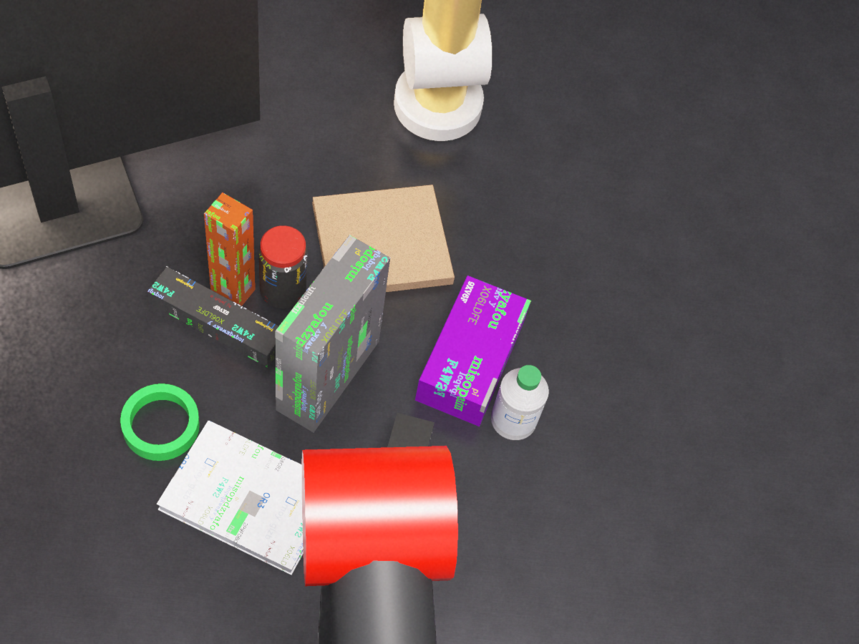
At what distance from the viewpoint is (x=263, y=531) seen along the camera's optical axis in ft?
5.46

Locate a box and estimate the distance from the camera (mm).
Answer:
[215,315], 1791 mm

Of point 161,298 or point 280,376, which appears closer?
point 280,376

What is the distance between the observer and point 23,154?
67.98 inches

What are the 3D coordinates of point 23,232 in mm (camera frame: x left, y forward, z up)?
(568, 1854, 125)

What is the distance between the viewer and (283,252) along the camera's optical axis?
174.7 cm

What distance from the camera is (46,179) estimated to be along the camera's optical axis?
1.79 metres

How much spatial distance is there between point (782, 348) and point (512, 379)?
1.453 ft

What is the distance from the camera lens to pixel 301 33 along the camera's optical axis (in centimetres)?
209.2

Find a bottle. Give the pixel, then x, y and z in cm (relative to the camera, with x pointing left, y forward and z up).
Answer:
(520, 403), at (-11.6, 170.0, -10.4)

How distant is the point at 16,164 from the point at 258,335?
0.40 meters

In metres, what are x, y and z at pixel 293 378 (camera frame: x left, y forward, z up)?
(0.170, 1.657, -0.071)

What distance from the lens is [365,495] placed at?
1025 millimetres

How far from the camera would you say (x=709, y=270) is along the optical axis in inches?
76.71

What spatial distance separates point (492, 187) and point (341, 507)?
1037mm

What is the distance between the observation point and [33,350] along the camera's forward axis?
1.78 metres

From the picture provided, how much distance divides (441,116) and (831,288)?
633 millimetres

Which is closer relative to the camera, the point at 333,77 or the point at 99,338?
the point at 99,338

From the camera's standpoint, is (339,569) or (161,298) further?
(161,298)
